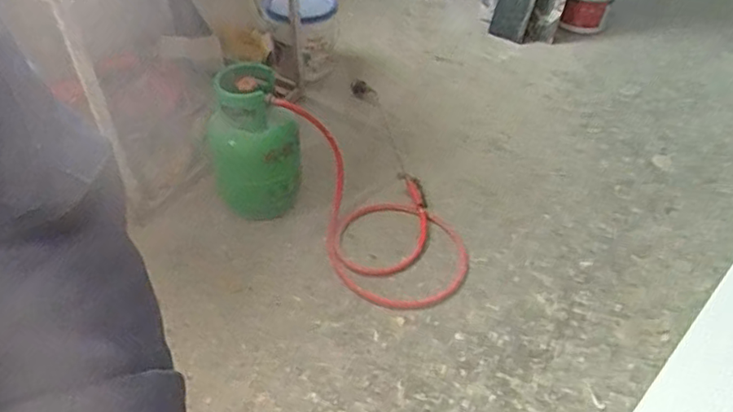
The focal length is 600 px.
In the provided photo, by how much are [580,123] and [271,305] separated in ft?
3.893

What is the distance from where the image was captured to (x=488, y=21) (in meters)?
2.674

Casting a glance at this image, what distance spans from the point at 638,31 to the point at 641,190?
0.816 m

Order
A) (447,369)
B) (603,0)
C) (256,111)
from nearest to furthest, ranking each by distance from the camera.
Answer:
(447,369), (256,111), (603,0)

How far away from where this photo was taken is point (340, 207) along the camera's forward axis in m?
1.753

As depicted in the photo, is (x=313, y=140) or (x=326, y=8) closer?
(x=313, y=140)

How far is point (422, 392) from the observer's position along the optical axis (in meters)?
1.374

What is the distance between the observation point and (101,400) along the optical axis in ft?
0.968

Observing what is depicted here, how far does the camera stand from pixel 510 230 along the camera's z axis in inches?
67.07

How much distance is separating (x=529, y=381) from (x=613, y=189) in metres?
0.695

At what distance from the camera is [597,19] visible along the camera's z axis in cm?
222.0

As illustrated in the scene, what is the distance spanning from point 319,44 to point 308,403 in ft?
4.362

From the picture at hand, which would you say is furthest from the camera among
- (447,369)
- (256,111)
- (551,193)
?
(551,193)

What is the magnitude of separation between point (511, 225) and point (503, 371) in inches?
18.18

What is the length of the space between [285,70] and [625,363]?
1.558 meters

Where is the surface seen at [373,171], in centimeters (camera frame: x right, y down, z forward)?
(2.2, -11.2, 194.1)

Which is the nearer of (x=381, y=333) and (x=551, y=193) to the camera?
(x=381, y=333)

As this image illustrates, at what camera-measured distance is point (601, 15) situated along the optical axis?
86.19 inches

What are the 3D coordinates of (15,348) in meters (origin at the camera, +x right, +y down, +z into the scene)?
(-0.169, 0.069, 0.288)

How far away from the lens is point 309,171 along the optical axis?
5.962ft

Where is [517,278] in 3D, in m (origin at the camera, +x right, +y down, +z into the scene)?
(0.398, 0.190, 1.580)

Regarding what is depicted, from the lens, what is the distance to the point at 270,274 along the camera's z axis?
1619mm
